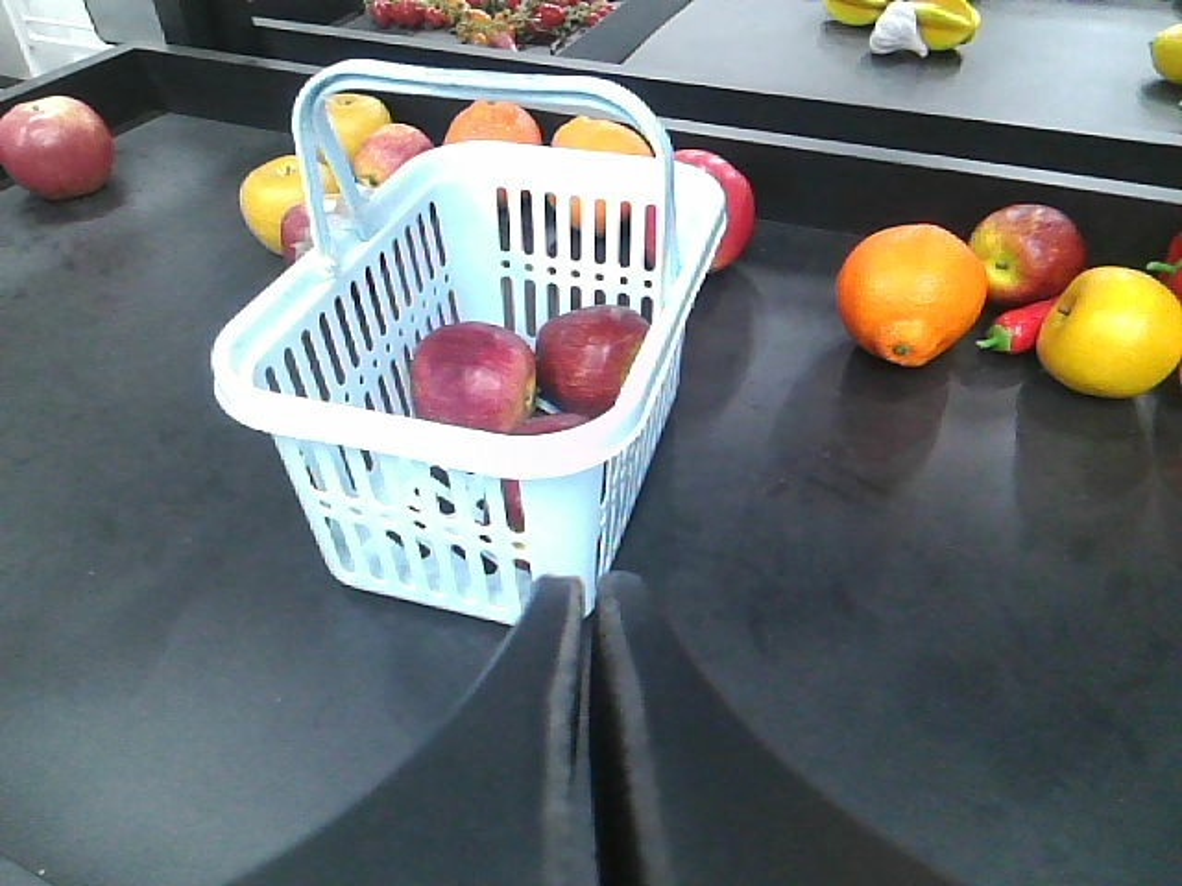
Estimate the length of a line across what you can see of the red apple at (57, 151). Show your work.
True span ≈ 9.1 cm
Opposite edges: (57, 96), (57, 198)
Span in pixels = 198 − 96 = 102 px
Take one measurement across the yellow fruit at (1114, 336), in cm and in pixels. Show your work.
True span ≈ 8.1 cm
Opposite edges: (1081, 392), (1151, 277)
Span in pixels = √((1151 − 1081)² + (392 − 277)²) = 135 px
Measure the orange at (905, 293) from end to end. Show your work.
True span ≈ 9.2 cm
Opposite edges: (857, 342), (959, 240)
Span in pixels = √((959 − 857)² + (342 − 240)²) = 144 px
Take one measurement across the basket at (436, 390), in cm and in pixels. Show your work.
True span ≈ 27.1 cm
Opposite edges: (370, 588), (543, 76)
Span in pixels = √((543 − 370)² + (588 − 76)²) = 540 px
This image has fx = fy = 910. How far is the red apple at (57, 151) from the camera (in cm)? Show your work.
Distance = focal length × true span ÷ span in pixels = 910 × 9.1 ÷ 102 = 81.2 cm
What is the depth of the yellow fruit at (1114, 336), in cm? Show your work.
Distance = focal length × true span ÷ span in pixels = 910 × 8.1 ÷ 135 = 54.6 cm
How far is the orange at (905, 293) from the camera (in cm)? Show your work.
Distance = focal length × true span ÷ span in pixels = 910 × 9.2 ÷ 144 = 58.1 cm
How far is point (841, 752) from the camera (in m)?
0.422
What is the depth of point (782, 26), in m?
1.202
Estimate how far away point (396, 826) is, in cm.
6.4
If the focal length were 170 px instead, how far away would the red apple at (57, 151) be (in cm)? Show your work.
Distance = focal length × true span ÷ span in pixels = 170 × 9.1 ÷ 102 = 15.2 cm
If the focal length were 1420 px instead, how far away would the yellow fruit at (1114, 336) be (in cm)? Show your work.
Distance = focal length × true span ÷ span in pixels = 1420 × 8.1 ÷ 135 = 85.2 cm
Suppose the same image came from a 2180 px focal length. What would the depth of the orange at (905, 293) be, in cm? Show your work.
Distance = focal length × true span ÷ span in pixels = 2180 × 9.2 ÷ 144 = 139.3 cm
